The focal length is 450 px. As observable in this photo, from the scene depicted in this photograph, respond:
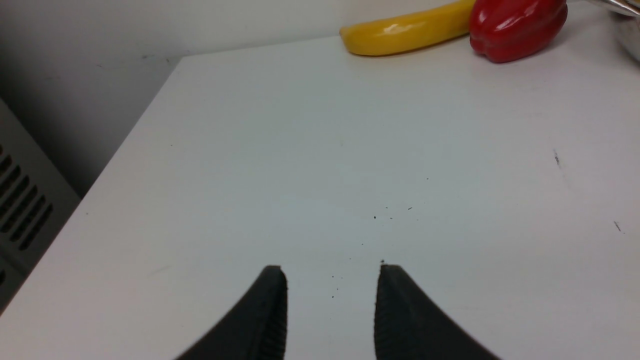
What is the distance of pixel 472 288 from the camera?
26.1cm

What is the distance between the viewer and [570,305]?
243 millimetres

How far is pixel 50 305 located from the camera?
1.015 ft

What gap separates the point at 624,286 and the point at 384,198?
0.151 meters

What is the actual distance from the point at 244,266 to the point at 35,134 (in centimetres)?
56.3

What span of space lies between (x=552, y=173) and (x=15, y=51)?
2.121 feet

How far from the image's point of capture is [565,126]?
1.142ft

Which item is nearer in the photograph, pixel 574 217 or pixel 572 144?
pixel 574 217

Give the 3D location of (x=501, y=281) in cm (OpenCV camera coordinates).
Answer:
(10.3, 5.5, 26.1)

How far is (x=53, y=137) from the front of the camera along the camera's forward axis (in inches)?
27.30

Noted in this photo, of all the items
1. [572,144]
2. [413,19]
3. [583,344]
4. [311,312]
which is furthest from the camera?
[413,19]

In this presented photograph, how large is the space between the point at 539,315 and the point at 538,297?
0.036ft

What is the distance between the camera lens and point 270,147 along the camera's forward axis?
15.66 inches

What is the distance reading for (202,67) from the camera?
54.1 centimetres

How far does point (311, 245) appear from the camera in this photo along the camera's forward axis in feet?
1.006

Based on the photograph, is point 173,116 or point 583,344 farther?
point 173,116

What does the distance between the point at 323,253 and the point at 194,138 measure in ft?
0.661

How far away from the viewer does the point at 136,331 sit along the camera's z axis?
0.923ft

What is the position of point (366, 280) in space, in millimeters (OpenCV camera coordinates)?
(28, 58, 277)

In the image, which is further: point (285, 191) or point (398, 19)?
point (398, 19)

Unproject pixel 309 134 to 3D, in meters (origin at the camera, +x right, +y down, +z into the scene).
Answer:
(-0.011, -0.045, 0.401)

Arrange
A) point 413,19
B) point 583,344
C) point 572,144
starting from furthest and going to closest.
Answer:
point 413,19
point 572,144
point 583,344

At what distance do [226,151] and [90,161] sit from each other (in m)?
0.426
